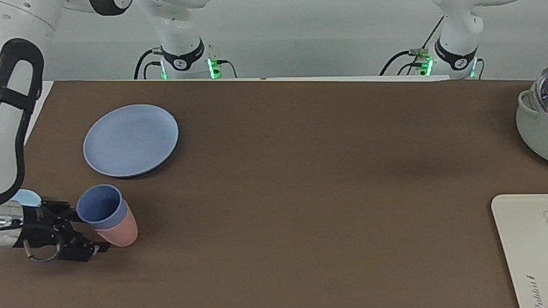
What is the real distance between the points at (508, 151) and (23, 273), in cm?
112.9
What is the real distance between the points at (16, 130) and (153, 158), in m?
0.425
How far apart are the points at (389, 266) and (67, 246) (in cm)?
61.7
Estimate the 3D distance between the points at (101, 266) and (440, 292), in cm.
70.3
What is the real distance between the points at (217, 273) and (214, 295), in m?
0.047
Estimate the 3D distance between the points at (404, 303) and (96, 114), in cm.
90.3
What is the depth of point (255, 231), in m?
0.971
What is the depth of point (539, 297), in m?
0.889
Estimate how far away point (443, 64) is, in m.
1.337
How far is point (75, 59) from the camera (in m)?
1.921
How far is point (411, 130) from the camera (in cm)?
114.9
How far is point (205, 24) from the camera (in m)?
1.820
